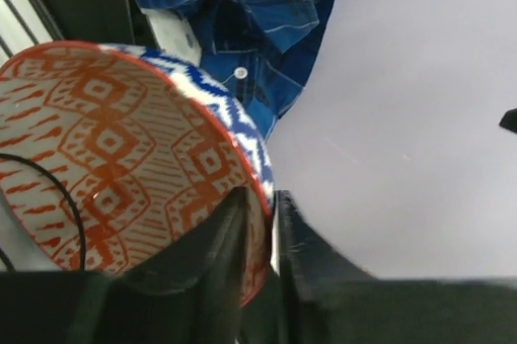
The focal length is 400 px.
How much approach distance remains between the fingertips and the blue plaid cloth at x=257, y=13? In mm, please. Roughly is fine. Don't use digits. Two hundred twenty-two millimetres.
can u tell if the blue plaid cloth is left or right of gripper Left.
